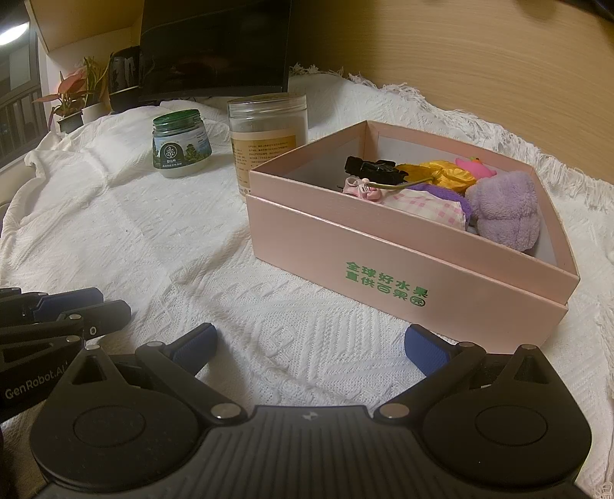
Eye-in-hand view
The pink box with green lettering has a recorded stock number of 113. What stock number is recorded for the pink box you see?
The pink box's recorded stock number is 113.
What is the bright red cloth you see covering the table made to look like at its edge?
The cloth is white rather than red, and its far edge is fringed.
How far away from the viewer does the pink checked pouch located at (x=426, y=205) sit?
15.7 centimeters
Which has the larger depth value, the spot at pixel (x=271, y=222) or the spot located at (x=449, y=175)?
the spot located at (x=449, y=175)
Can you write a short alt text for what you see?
A pink box of small colourful items sits on a white-covered table near two jars, with black gripper fingers in the foreground.
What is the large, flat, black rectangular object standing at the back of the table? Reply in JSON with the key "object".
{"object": "screen"}
